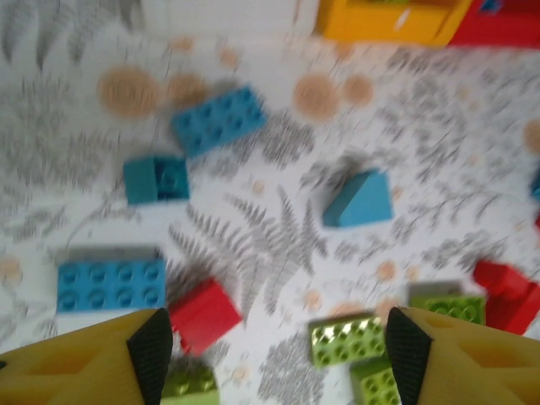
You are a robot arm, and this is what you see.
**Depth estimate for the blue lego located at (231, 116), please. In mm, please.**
236 millimeters from the camera.

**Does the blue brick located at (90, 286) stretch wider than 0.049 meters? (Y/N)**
N

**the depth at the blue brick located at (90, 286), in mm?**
I'd say 205 millimeters.

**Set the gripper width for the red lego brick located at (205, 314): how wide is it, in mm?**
39 millimeters

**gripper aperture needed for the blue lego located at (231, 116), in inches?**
Roughly 1.3 inches.

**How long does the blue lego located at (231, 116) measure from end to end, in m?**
My estimate is 0.065 meters.

